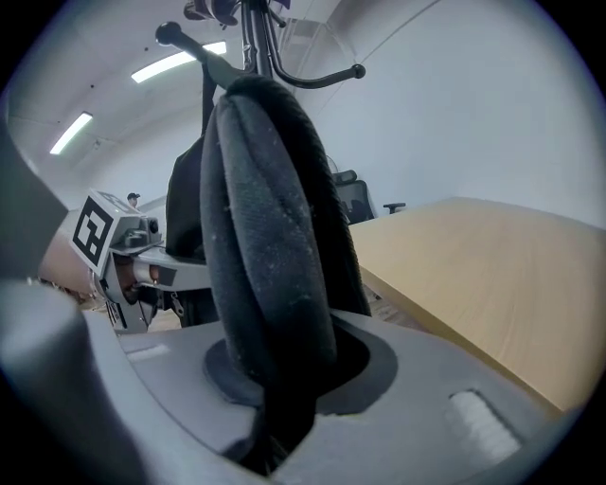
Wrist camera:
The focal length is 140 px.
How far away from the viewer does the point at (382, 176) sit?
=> Around 117.8 centimeters.
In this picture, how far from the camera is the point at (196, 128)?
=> Somewhere near 186.9 centimeters.
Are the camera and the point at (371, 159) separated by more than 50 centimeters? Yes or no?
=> yes
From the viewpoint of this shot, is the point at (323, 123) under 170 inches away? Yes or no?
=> yes
